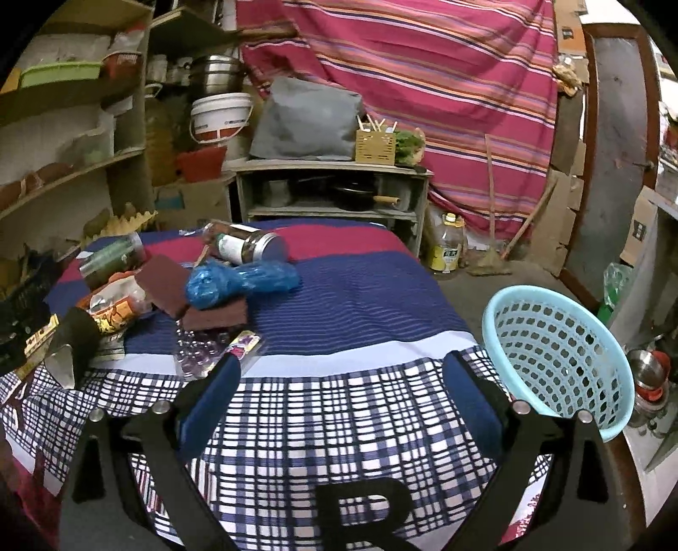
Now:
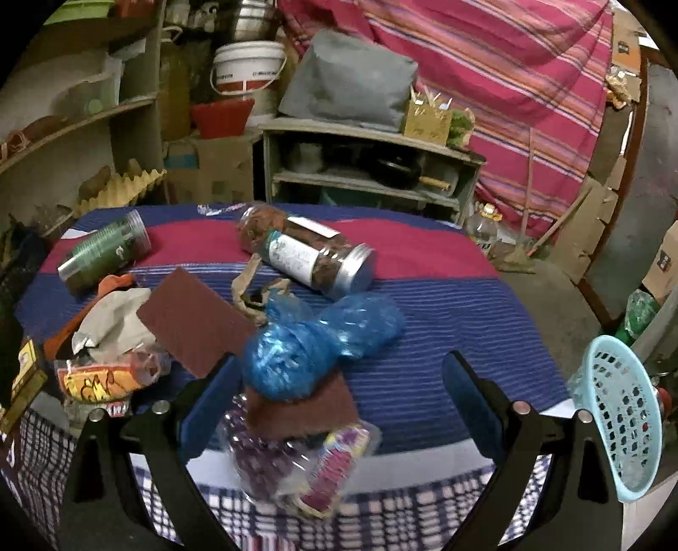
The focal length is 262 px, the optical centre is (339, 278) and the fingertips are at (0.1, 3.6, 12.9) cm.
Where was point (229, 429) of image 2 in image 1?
[178, 337]
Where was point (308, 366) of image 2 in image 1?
[214, 284]
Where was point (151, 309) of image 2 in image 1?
[143, 274]
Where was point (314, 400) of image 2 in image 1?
[220, 309]
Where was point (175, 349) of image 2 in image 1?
[154, 295]
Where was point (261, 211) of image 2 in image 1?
[216, 225]
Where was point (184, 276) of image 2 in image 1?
[162, 257]
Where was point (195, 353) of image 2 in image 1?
[167, 298]
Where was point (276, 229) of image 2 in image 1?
[223, 233]
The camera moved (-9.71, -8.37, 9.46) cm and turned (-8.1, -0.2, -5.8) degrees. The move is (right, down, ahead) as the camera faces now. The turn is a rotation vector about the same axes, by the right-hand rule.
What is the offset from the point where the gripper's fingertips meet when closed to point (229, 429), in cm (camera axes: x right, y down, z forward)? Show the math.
Match in image 1: (178, 337)
Lens distortion: too large to triangulate
Estimated depth ≈ 13.4 cm
Right of the camera ≈ -7.0 cm
Down from the camera ≈ 9.6 cm
Offset = (right, down, depth) - fingertips = (-7.0, 9.6, 13.4) - (0.1, 3.6, 12.9) = (-7.1, 6.0, 0.5) cm
Between the fingers? no
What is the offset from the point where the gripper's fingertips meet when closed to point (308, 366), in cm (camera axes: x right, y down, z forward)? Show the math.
Match in image 1: (214, 284)
Lens distortion: small
With the camera's turn undone = (214, 284) rotated by (8.1, 0.2, 5.8) degrees = (216, 234)
Parallax in y = 234 - 366 = -132 px
Pixels from centre = 234 - 278 = -44 px
Depth = (focal length * move down - pixels from centre * move ahead) / parallax = (262 * (-8.37) - (-44) * 9.46) / (-132) = (-2192.94 - (-416.24)) / (-132) = -1776.7 / (-132) = 13.5 cm
Right of the camera ≈ -1.7 cm
Down from the camera ≈ 4.7 cm
Offset = (right, down, depth) - fingertips = (-1.7, 4.7, 13.5) - (0.1, 3.6, 12.9) = (-1.8, 1.1, 0.6) cm
Between the fingers? maybe
